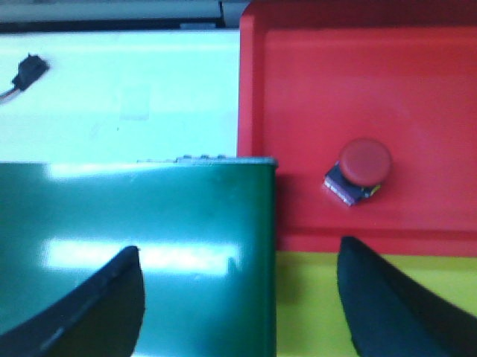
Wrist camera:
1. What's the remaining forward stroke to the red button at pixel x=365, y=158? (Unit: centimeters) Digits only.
15.9
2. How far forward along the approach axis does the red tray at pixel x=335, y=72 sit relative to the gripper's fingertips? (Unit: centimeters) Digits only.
29.0
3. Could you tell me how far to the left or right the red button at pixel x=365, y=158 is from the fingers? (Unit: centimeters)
9.1 to the right
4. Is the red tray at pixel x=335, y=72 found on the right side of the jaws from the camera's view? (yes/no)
yes
